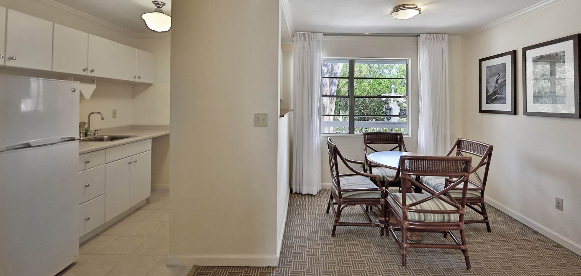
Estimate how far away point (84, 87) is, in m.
3.07
